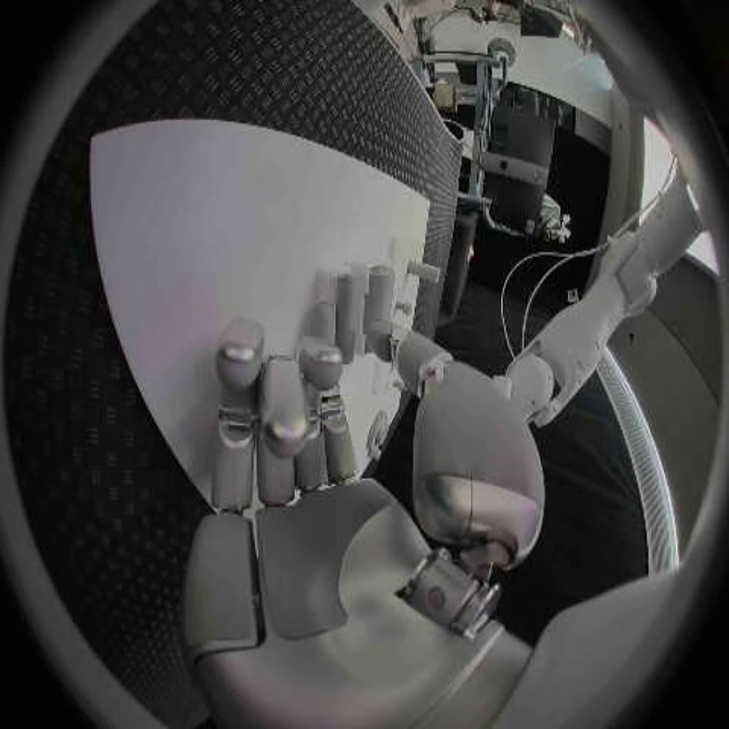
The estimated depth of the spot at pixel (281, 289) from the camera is 107 mm.
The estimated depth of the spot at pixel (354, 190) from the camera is 132 mm.
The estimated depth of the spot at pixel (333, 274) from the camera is 141 mm.
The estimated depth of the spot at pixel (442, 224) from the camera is 425 mm.
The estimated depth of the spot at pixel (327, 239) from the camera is 125 mm.
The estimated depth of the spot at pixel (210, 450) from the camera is 89 mm.
